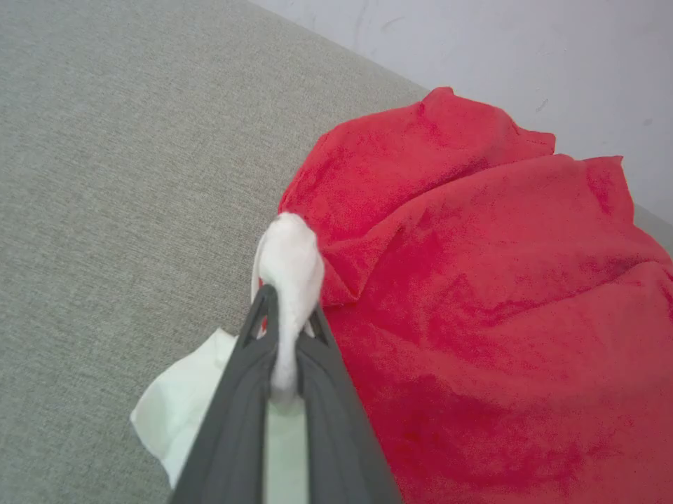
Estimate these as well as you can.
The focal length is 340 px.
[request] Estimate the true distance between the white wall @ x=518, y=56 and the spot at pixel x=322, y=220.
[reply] 0.419 meters
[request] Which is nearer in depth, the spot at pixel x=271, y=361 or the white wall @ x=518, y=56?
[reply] the spot at pixel x=271, y=361
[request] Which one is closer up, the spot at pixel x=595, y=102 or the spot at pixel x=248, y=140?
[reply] the spot at pixel x=248, y=140
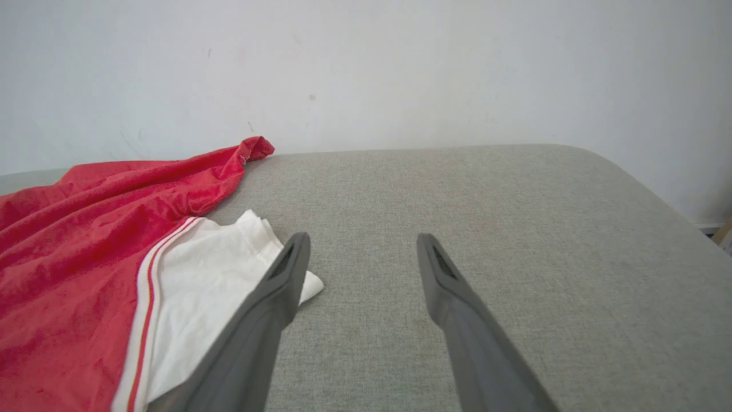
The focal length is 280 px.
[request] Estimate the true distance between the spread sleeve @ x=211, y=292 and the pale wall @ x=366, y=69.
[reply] 0.403 meters
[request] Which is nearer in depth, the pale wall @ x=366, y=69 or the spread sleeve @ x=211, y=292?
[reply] the spread sleeve
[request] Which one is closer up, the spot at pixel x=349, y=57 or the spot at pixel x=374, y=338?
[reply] the spot at pixel x=374, y=338
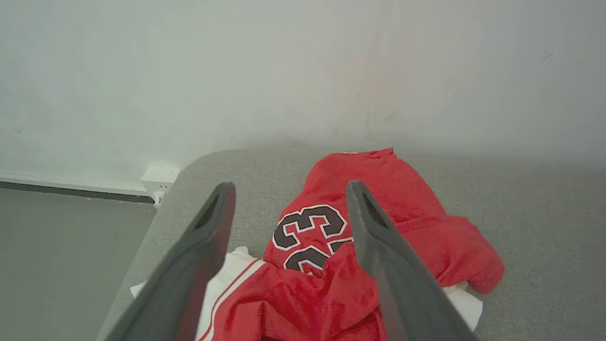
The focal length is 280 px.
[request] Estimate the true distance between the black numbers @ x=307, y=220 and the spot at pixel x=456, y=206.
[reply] 0.198 meters
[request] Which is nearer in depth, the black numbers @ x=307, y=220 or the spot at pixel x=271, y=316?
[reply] the spot at pixel x=271, y=316
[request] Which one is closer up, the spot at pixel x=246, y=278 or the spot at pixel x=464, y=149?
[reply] the spot at pixel x=246, y=278
